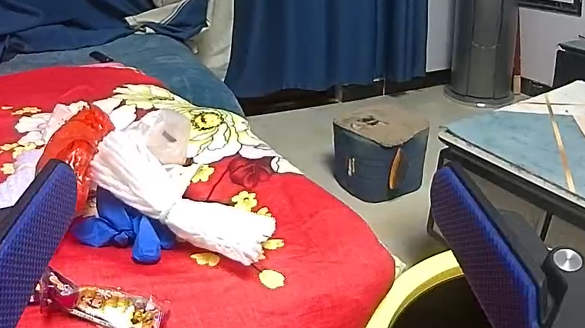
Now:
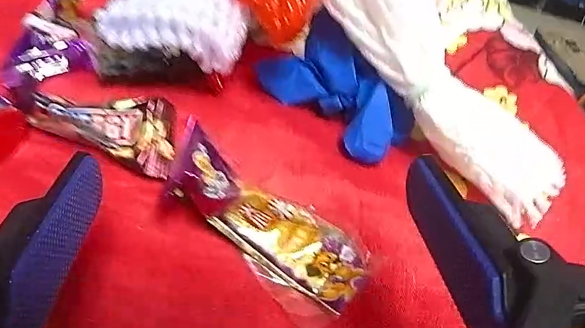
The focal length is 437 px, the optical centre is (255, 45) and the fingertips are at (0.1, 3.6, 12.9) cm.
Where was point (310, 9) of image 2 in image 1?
[87, 189]
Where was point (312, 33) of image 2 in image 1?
[97, 200]
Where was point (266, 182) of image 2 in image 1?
[94, 285]
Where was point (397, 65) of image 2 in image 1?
[147, 204]
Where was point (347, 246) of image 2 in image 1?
[148, 303]
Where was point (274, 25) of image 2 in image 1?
[73, 203]
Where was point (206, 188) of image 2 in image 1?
[61, 292]
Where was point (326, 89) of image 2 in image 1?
[115, 230]
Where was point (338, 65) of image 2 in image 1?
[117, 215]
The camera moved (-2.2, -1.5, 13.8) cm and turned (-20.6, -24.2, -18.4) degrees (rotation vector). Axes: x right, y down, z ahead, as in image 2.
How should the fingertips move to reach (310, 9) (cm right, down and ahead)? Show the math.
Match in image 1: (87, 189)
Lens distortion: too large to triangulate
Depth by eye ≈ 17.6 cm
Right of the camera = (x - centre x) · depth / focal length = (310 - 255) · 17.6 / 437 = 2.2 cm
Down from the camera = (y - centre y) · depth / focal length = (9 - 45) · 17.6 / 437 = -1.4 cm
Offset = (right, down, depth) - fingertips = (2.2, -1.4, 17.6) - (0.1, 3.6, 12.9) = (2.1, -5.0, 4.7) cm
Would closing now pinch that exact spot? no
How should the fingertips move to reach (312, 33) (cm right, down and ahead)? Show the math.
Match in image 1: (97, 200)
Lens distortion: too large to triangulate
Depth by eye ≈ 21.3 cm
Right of the camera = (x - centre x) · depth / focal length = (312 - 255) · 21.3 / 437 = 2.8 cm
Down from the camera = (y - centre y) · depth / focal length = (33 - 45) · 21.3 / 437 = -0.6 cm
Offset = (right, down, depth) - fingertips = (2.8, -0.6, 21.3) - (0.1, 3.6, 12.9) = (2.7, -4.2, 8.4) cm
Would closing now pinch that exact spot? no
